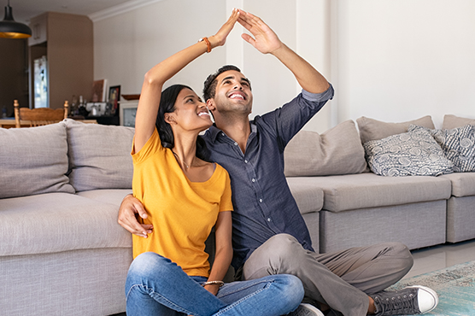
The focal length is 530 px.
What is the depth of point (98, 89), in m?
8.91
